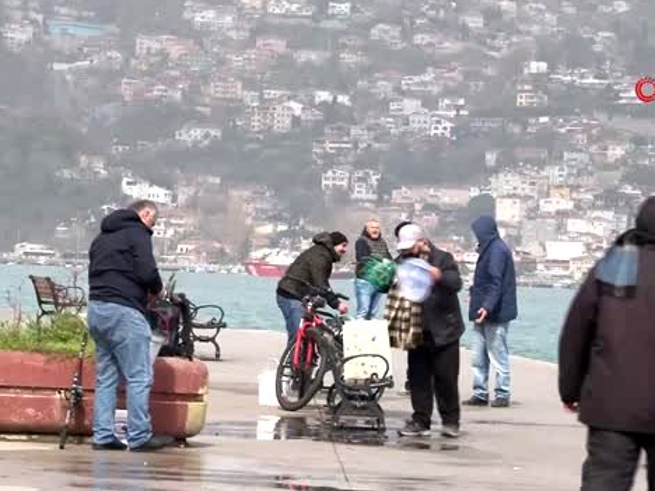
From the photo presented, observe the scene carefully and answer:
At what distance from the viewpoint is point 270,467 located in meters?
13.3

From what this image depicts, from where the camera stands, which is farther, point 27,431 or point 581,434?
point 581,434

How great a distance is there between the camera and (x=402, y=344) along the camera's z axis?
52.7ft

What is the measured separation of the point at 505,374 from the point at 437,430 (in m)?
2.94

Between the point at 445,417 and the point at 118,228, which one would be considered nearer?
the point at 118,228

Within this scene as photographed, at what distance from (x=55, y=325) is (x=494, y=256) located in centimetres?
610

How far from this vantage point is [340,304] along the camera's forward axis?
17.9 metres

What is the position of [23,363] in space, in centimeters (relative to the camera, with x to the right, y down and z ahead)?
(-206, 79, 1387)

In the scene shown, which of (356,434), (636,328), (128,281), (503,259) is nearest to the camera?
(636,328)

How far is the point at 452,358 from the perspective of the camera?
1613cm

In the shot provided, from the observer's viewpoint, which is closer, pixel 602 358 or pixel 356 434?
pixel 602 358

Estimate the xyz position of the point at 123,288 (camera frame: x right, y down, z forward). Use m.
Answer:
(-1.34, 0.29, 13.50)

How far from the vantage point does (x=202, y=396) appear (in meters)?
14.2

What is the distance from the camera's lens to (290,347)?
17.9 m

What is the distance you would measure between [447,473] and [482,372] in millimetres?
6325

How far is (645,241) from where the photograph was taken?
341 inches

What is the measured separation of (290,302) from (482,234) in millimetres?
2028

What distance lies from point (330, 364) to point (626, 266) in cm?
867

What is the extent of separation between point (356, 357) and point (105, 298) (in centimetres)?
363

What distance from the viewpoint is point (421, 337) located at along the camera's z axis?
631 inches

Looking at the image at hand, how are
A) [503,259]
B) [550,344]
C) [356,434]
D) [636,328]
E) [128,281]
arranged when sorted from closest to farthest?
[636,328] → [128,281] → [356,434] → [503,259] → [550,344]

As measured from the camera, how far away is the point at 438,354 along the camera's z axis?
16098mm

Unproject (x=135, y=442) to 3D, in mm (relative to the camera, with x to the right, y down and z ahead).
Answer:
(-1282, 1314, 13660)
